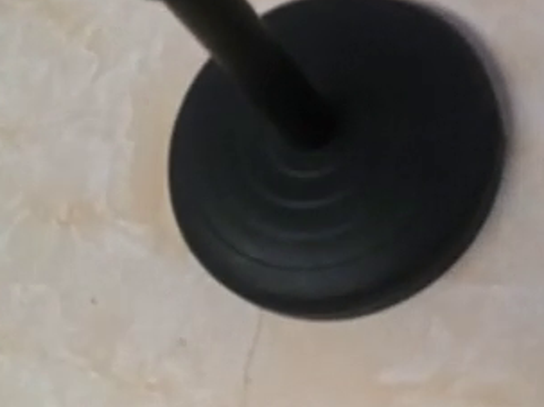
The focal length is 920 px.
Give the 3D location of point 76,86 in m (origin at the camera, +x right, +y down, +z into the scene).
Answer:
(-0.076, -0.045, 0.355)

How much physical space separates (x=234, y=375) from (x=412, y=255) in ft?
0.23

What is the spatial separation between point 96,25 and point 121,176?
0.07 metres

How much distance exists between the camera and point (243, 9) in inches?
8.60

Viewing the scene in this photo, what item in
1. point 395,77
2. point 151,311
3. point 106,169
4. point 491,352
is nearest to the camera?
point 491,352

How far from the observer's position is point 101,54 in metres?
0.35

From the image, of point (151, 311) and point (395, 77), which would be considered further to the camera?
point (151, 311)

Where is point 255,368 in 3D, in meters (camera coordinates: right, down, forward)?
(-0.005, 0.052, 0.288)

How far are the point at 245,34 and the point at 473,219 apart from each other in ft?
0.30

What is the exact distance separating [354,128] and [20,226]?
5.42 inches

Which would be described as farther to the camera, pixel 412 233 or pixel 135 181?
pixel 135 181

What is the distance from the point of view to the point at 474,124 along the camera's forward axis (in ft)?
0.90

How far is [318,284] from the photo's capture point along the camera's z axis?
0.28m

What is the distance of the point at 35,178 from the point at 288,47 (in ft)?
0.37

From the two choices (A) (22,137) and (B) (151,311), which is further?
(A) (22,137)

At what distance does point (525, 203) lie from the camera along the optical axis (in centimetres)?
27.3

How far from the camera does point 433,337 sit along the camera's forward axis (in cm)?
27.0

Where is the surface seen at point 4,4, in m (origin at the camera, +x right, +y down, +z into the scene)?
(-0.115, -0.085, 0.386)

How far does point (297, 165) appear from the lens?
0.934 ft

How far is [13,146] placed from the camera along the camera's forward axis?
35.7 centimetres

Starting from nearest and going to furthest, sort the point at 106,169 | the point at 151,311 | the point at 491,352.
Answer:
1. the point at 491,352
2. the point at 151,311
3. the point at 106,169

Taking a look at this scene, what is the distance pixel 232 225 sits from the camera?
291 millimetres

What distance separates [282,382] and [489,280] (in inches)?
2.82
